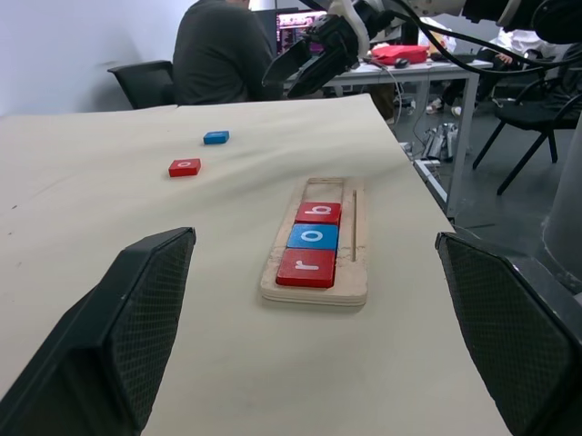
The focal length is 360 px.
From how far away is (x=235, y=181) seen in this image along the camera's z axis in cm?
34.5

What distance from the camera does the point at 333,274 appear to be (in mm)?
193

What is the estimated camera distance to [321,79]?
355mm

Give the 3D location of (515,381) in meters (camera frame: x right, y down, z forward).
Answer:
(0.043, 0.031, 0.068)

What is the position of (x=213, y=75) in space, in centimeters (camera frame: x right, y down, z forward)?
(-22.6, -43.1, 104.0)

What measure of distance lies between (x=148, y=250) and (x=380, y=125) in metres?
0.46

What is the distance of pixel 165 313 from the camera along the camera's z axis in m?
0.08

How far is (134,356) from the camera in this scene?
6.3 cm

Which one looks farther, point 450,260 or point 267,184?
point 267,184

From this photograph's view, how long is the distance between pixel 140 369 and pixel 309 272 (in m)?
0.14

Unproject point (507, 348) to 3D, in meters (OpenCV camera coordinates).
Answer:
(0.043, 0.025, 0.069)

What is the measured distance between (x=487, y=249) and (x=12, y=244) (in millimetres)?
319

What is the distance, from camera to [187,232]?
0.10 meters

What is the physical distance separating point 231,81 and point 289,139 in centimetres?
69.8

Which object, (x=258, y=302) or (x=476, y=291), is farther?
(x=258, y=302)

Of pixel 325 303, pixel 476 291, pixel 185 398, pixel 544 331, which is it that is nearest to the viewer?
pixel 544 331

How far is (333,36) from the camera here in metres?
0.33

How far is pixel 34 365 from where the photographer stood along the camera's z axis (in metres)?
0.05

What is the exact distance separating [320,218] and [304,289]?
0.07m

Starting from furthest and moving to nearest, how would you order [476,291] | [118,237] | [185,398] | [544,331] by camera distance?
[118,237], [185,398], [476,291], [544,331]

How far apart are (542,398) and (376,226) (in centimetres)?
19.3

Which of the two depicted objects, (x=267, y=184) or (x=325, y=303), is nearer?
(x=325, y=303)

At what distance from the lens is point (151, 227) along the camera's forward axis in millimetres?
274
